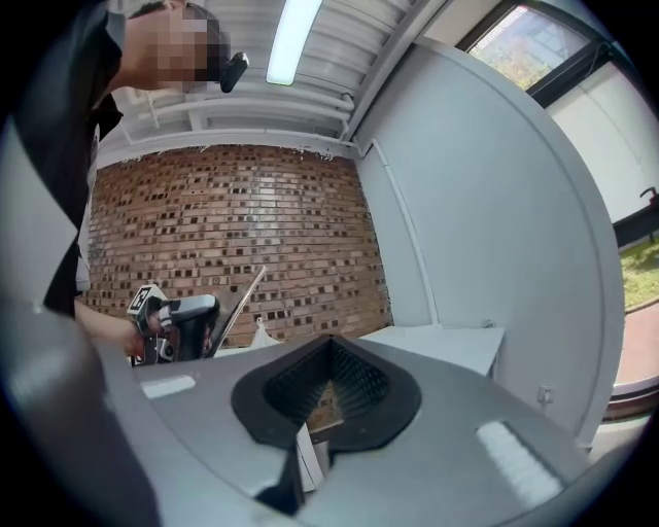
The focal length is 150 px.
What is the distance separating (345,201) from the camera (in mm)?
1300

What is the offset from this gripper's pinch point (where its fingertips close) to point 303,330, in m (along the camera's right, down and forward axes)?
(-0.172, 0.395, 0.793)

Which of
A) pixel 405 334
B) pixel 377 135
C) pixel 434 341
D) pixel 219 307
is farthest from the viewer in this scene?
pixel 377 135

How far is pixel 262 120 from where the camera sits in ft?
4.08

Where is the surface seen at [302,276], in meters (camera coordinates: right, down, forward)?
(-0.195, 0.117, 0.993)

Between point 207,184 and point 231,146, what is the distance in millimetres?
471

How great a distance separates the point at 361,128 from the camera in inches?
52.77

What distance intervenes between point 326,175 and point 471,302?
4.637 feet

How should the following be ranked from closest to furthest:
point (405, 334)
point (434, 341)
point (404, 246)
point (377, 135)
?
1. point (434, 341)
2. point (405, 334)
3. point (404, 246)
4. point (377, 135)

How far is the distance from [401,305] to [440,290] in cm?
34.6

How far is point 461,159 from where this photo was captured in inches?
22.96

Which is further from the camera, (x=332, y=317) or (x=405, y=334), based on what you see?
(x=332, y=317)

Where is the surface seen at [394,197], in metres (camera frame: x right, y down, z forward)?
(0.467, -0.457, 1.071)

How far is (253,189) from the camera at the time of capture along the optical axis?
103.3cm

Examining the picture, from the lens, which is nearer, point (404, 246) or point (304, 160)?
point (404, 246)

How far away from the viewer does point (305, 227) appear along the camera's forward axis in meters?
1.09

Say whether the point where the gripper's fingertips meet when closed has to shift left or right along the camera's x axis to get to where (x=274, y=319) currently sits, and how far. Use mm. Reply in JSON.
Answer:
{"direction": "left", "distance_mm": 337}

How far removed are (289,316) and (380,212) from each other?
1.05 metres

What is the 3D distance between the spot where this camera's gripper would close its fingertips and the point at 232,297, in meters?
0.18

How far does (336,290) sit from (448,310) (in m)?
0.70

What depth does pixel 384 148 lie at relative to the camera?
1.10 m

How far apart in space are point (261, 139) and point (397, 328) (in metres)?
1.97

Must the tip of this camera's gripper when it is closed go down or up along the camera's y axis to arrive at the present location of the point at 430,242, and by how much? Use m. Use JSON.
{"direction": "up", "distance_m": 0.148}

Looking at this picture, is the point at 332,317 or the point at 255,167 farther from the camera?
the point at 255,167

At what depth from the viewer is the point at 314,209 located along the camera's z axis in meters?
1.17

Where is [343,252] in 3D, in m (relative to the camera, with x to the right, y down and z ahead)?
(0.083, -0.043, 1.150)

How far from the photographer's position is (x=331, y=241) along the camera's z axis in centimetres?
114.0
